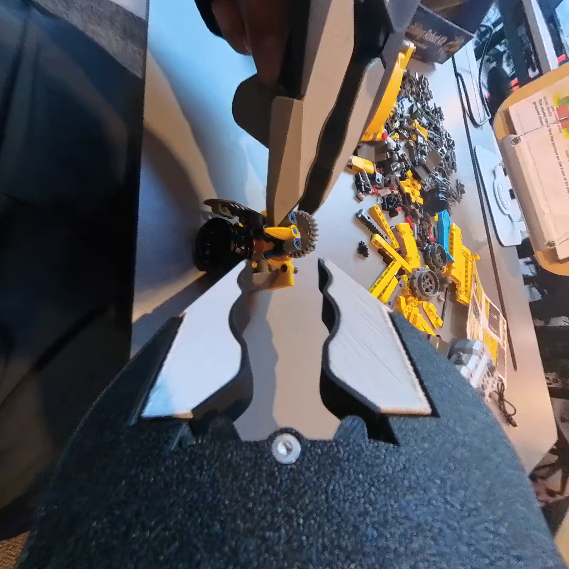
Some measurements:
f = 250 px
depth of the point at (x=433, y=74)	48.1 centimeters
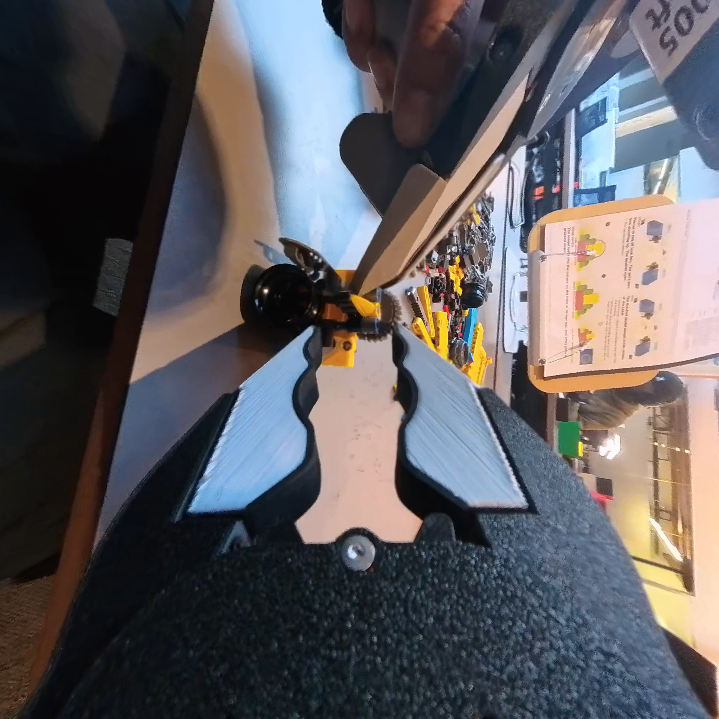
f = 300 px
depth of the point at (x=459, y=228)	39.8 centimeters
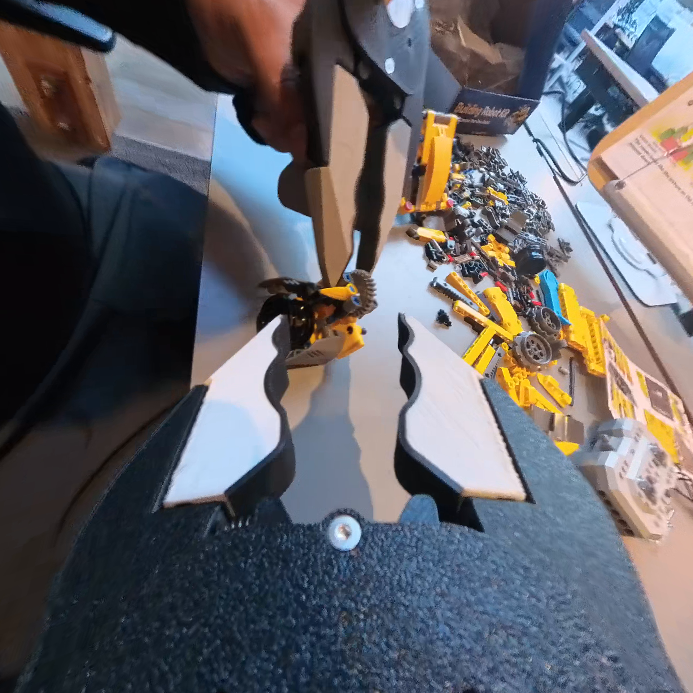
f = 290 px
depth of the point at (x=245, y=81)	17.8 centimeters
